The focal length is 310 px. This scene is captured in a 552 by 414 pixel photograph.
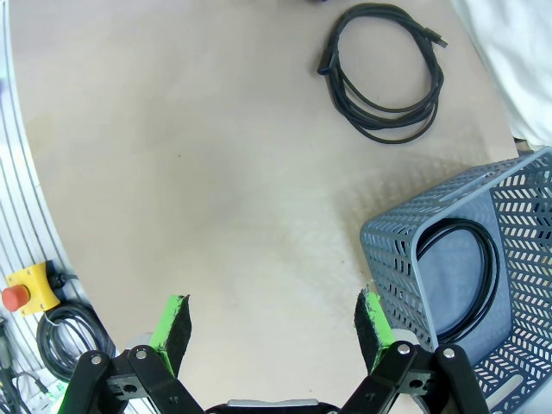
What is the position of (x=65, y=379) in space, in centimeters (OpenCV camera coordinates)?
(-36.3, 28.6, 39.1)

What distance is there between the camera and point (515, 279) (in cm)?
34.6

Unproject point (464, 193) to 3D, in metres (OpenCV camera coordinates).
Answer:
(0.155, -0.016, 0.225)

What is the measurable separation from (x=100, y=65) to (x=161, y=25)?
0.083 m

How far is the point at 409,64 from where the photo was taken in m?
0.329

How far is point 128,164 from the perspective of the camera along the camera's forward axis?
0.976 ft

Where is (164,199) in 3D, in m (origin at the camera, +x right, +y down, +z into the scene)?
(-0.114, -0.014, 0.304)

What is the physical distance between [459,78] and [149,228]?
42.4 centimetres

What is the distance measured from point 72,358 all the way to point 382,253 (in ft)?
1.727

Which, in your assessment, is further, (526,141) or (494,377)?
(526,141)

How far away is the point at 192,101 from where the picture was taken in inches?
11.90

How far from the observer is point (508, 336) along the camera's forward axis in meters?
0.368

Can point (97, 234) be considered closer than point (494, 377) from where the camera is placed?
Yes

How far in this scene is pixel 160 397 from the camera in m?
0.071

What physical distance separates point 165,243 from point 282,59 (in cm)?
23.2

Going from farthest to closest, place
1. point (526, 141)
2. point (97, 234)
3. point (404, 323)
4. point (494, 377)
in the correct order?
point (526, 141) → point (494, 377) → point (97, 234) → point (404, 323)

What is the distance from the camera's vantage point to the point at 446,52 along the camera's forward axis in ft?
1.095

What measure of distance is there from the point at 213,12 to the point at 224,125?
0.458 ft

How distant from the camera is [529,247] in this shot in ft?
1.002

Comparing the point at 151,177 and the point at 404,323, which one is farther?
the point at 151,177

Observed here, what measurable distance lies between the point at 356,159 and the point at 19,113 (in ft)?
1.846

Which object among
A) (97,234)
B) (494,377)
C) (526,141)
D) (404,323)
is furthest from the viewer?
(526,141)

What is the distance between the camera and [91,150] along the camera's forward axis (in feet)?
0.956
